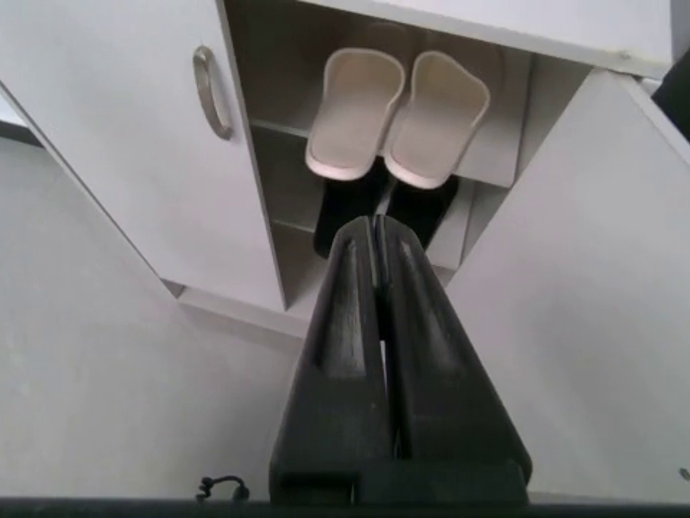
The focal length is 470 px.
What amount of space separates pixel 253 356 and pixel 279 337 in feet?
0.238

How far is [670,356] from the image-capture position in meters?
0.328

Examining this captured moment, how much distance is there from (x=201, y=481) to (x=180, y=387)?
205 millimetres

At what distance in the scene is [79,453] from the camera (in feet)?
3.337

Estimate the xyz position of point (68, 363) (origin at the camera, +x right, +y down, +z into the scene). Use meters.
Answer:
(-0.640, 0.241, 1.078)

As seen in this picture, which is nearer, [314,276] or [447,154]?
[447,154]

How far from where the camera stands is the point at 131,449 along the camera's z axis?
1022 mm

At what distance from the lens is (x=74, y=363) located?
3.536 ft

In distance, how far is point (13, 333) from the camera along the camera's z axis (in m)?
1.101

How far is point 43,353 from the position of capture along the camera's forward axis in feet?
3.561

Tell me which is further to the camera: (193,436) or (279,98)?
(193,436)

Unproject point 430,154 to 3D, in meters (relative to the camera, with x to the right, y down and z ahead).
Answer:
(0.096, -0.117, 0.529)

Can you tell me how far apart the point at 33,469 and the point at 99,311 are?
0.359m

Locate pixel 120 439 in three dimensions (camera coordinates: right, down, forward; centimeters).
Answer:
(-49.6, 39.8, 102.8)

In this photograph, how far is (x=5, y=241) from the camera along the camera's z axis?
117.7cm

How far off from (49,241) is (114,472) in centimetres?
58.9

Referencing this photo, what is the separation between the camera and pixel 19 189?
1.223 m

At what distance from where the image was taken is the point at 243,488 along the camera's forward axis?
0.988 meters

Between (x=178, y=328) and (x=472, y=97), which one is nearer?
(x=472, y=97)

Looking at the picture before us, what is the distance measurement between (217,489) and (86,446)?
0.308 meters

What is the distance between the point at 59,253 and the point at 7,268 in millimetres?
129
